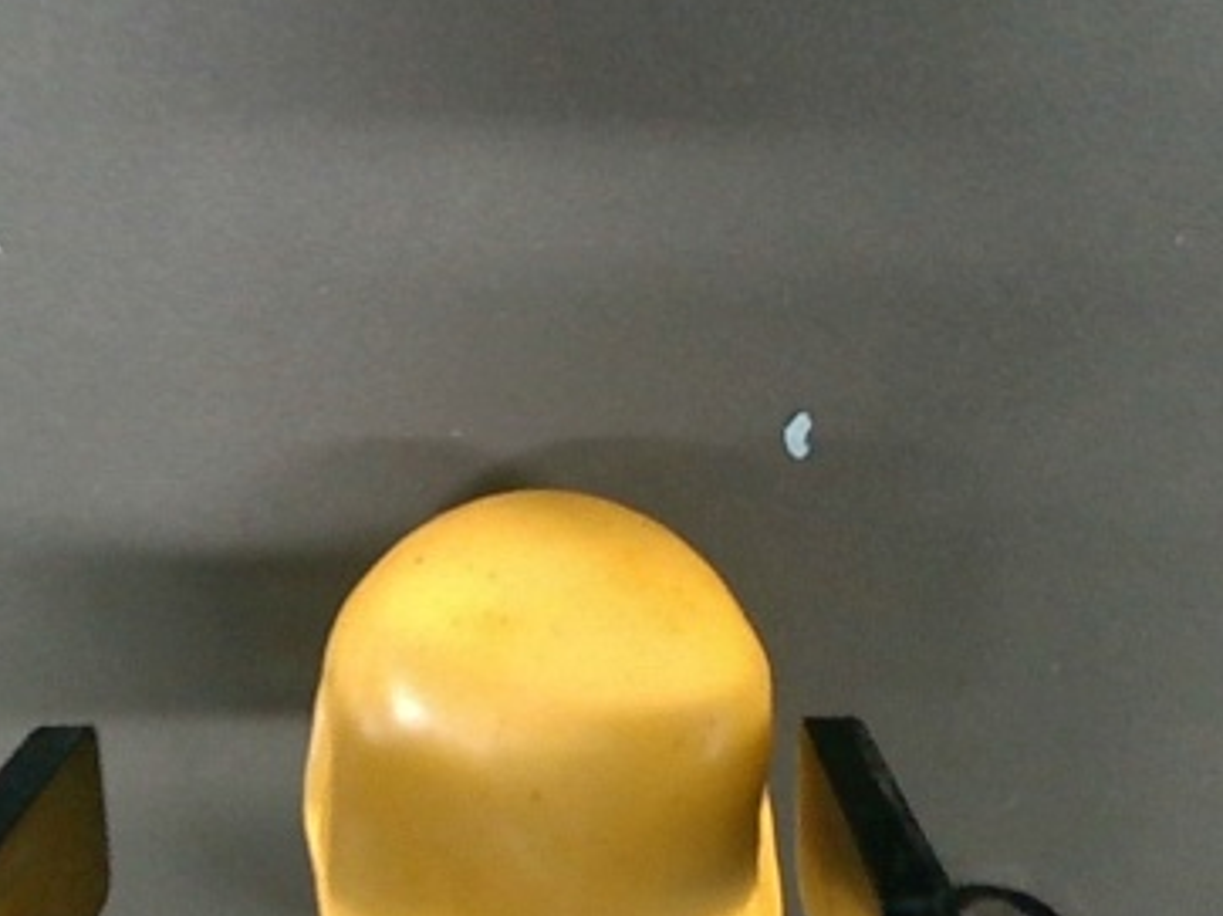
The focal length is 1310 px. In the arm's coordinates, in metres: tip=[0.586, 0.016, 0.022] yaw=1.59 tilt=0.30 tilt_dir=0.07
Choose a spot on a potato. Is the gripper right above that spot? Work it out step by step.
Potato: pixel (542, 799)
Where the gripper would land: (455, 817)
Error right in the image: about 0.010 m
Error up in the image: about 0.021 m
Image right, in the arm's axes = (cos(yaw), sin(yaw)) = (cos(1.59), sin(1.59)) = (-0.019, 1.000)
Image up, in the arm's axes = (-sin(yaw), cos(yaw)) = (-1.000, -0.019)
Move = error right * image right + error up * image up = 0.010 * (-0.019, 1.000) + 0.021 * (-1.000, -0.019) = (-0.021, 0.010) m
Target = tip + move = (0.586, 0.016) + (-0.021, 0.010) = (0.565, 0.026) m
Length of the move = sqrt((-0.021)^2 + 0.010^2) = 0.023 m
Lined up (within 0.02 m)? 0.023 >= 0.02, so no
